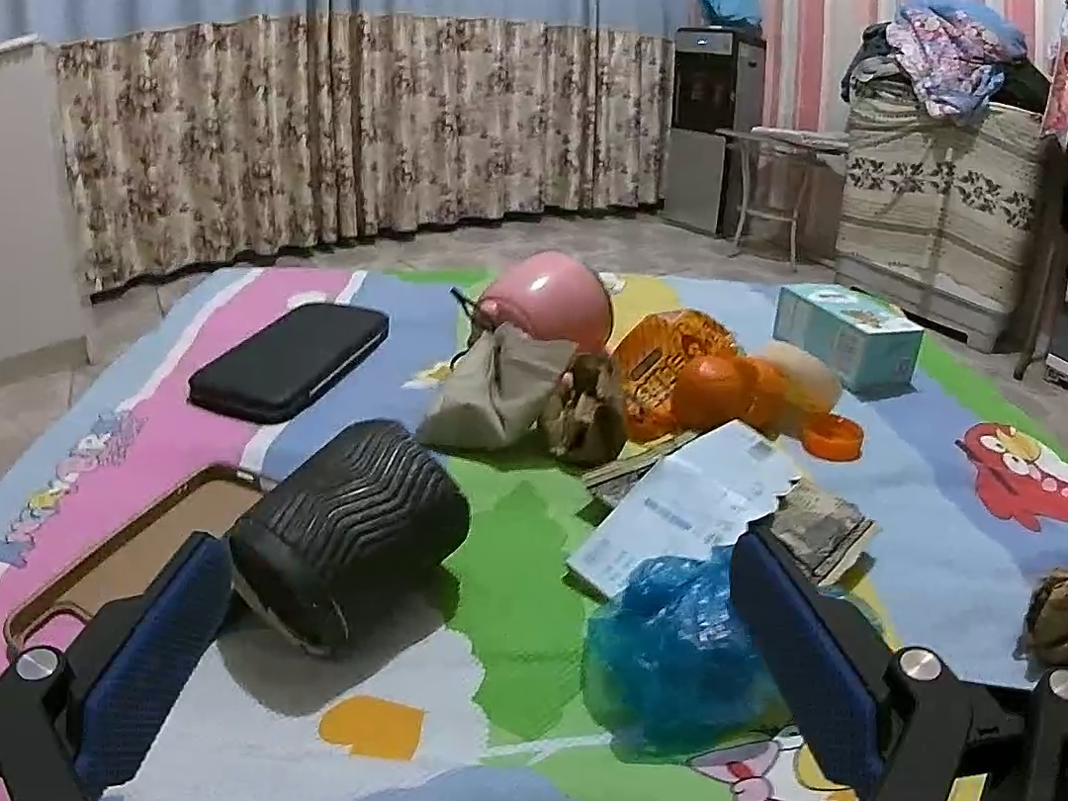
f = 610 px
Input: The camera is staying still. Which way should the black ribbed roll move so it's centred from side to side in the photo?
Output: right
Input: Is the black ribbed roll under 4 inches across?
Output: yep
Input: When the tan cloth bag at (497, 391) is moved to the torn white paper at (685, 519), does it go right or left in the photo?
Output: right
Input: The scrunched blue plastic bag at (675, 648) stays where it is. Does the black ribbed roll need to be moved left or right to reach it?
Output: right
Input: would the black ribbed roll travel farther from the camera or closer to it on its way to the pink ball?
Output: farther
Input: camera frame: the location of the scrunched blue plastic bag at (675, 648) relative to the pink ball at (547, 307), as left/right, up/down, forward/back distances? Give it in inches. Count left and down and forward as positive.
Output: (-0.6, 4.5, -8.0)
Input: The scrunched blue plastic bag at (675, 648) is the target. Does the tan cloth bag at (497, 391) need to go farther from the camera or closer to it to reach it? Answer with one word.
Output: closer
Input: Using the tan cloth bag at (497, 391) as the anchor, which vertical direction in the image is the black ribbed roll? Answer up or down.
Output: down
